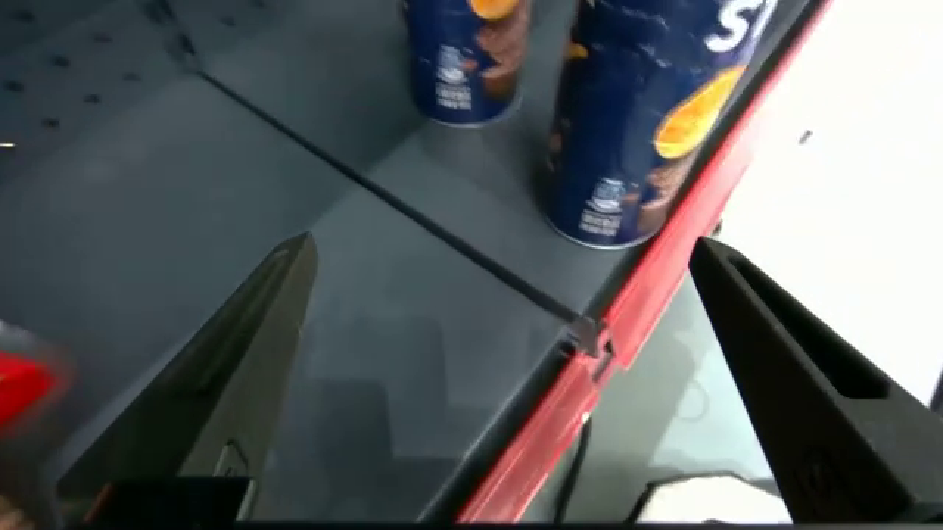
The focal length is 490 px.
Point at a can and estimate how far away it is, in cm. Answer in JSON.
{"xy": [659, 52], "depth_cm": 16.2}
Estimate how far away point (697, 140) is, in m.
0.198
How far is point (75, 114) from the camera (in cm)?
27.5
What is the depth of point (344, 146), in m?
0.279
